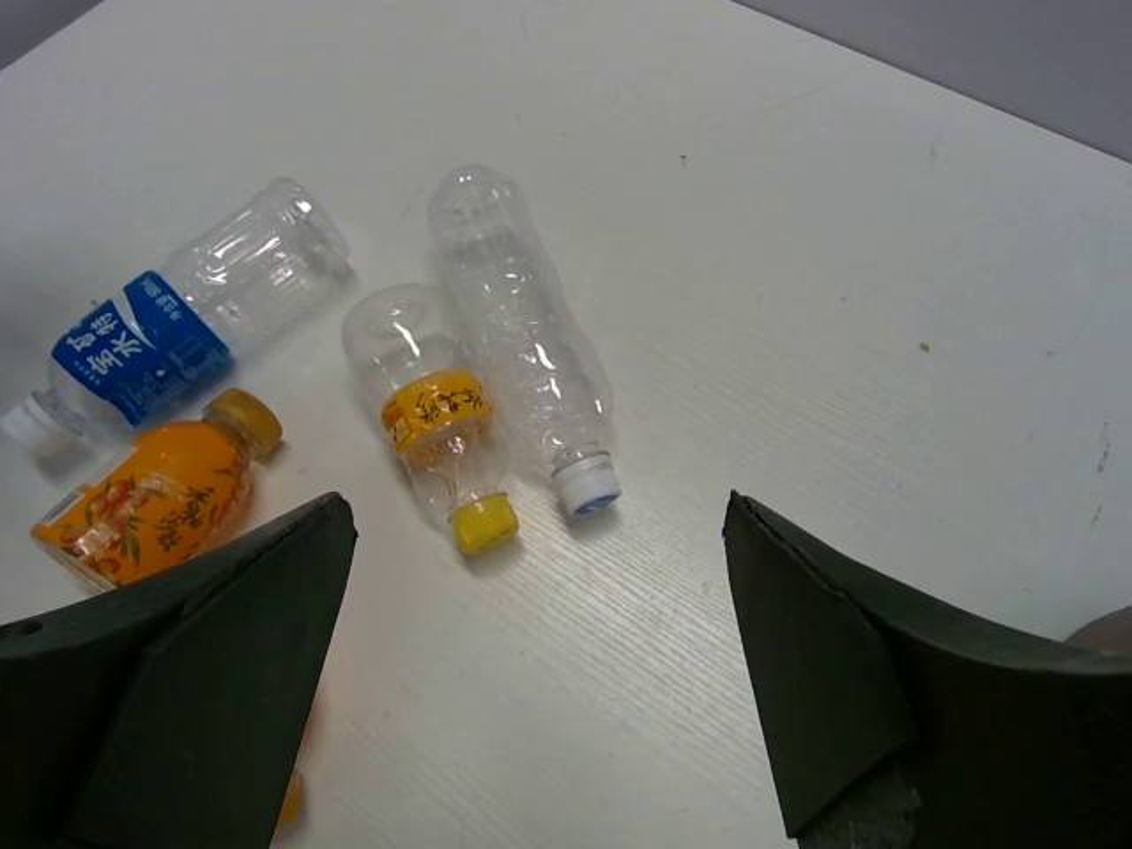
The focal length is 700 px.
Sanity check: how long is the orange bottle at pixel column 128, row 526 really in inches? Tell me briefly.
Approximately 4.5 inches.
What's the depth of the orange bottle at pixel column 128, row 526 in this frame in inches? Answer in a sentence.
It's 12.4 inches away.
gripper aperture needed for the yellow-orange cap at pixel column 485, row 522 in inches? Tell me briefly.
Roughly 1.3 inches.
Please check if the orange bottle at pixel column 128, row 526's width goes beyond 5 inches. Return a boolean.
False
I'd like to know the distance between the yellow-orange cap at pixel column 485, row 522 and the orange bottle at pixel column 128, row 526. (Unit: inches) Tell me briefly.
Close to 6.4 inches.
